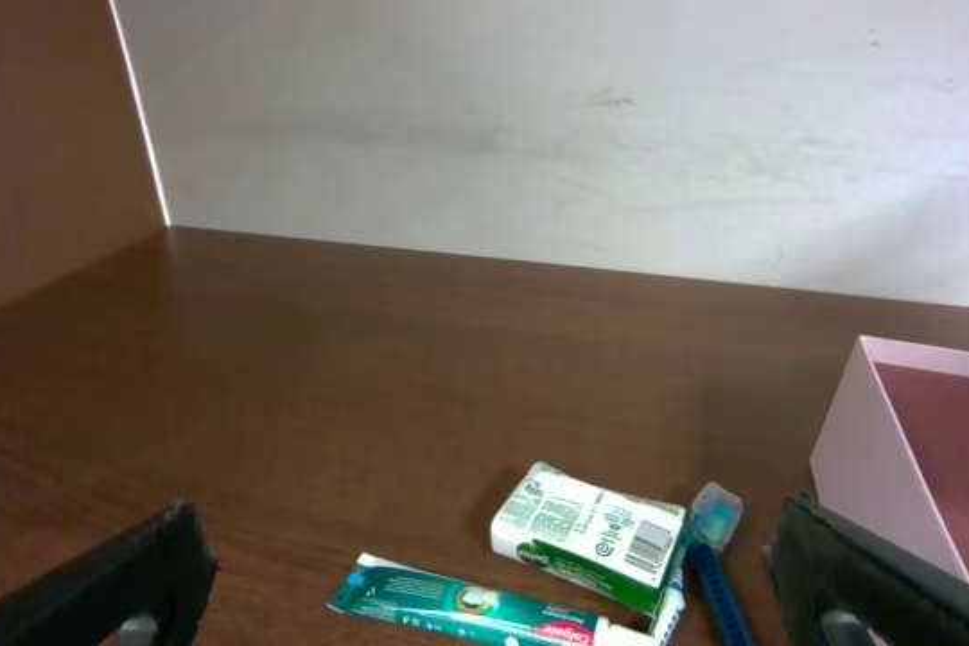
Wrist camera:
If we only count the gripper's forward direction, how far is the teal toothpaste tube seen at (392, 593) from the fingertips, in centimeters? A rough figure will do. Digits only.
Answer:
12
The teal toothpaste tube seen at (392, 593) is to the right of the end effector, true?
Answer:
no
